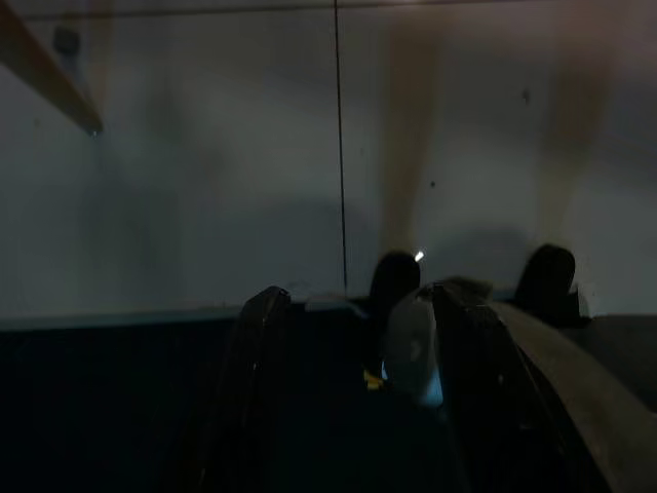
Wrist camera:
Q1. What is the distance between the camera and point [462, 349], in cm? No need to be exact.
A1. 9 cm.

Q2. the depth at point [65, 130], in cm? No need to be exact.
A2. I'd estimate 58 cm.

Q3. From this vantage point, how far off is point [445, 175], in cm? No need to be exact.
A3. Roughly 61 cm from the viewpoint.

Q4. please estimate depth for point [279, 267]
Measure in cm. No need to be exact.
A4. About 62 cm from the camera.

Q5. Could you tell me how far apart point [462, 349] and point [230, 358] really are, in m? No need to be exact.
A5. Close to 0.05 m.

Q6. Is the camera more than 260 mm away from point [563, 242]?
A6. yes

